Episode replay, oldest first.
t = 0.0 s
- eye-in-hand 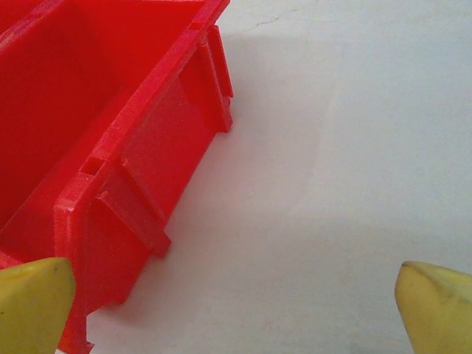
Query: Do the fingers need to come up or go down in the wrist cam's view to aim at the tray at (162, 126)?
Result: up
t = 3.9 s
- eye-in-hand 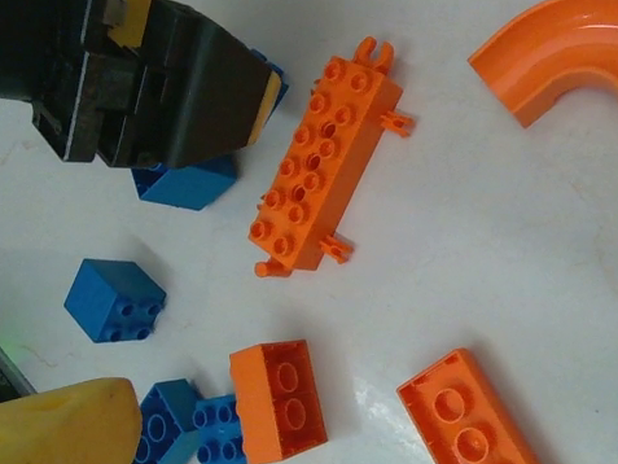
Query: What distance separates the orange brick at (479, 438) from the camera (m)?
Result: 0.189 m
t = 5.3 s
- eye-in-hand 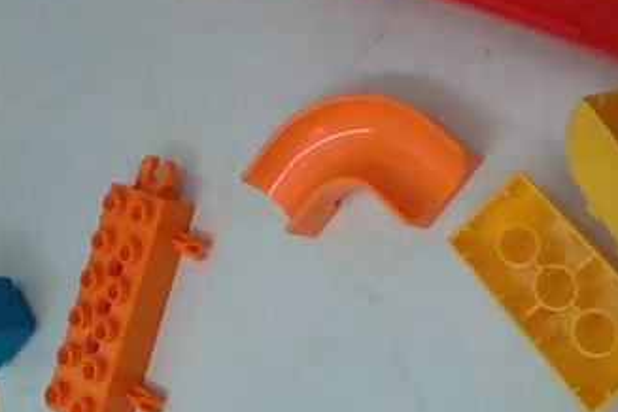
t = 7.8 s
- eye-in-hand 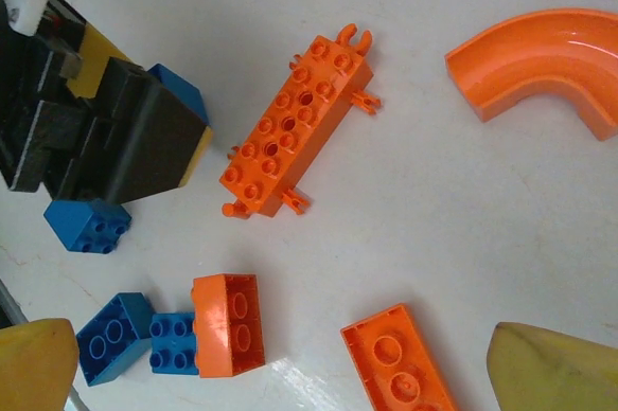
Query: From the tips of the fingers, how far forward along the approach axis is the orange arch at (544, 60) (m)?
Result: 0.113 m
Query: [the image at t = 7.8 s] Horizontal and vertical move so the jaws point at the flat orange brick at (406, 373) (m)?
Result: 0.053 m right, then 0.076 m down
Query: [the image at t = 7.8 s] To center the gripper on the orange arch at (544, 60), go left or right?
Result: right
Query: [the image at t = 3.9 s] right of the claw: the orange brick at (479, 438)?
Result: yes
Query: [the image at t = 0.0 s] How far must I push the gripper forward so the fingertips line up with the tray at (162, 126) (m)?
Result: 0.077 m
